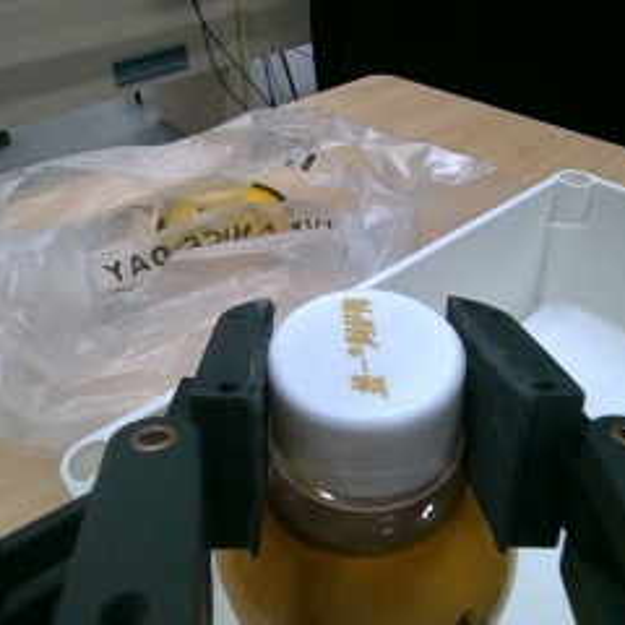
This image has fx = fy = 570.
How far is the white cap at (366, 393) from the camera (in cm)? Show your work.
Actual size ~ 2.7 cm
Edges: (272, 393), (459, 393)
Size in the image = 459 - 272 = 187 px
Depth = focal length * actual size / size in the image = 570 * 2.7 / 187 = 8.2 cm
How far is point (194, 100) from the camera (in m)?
1.873
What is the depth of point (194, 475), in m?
0.062
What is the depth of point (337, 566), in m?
0.084
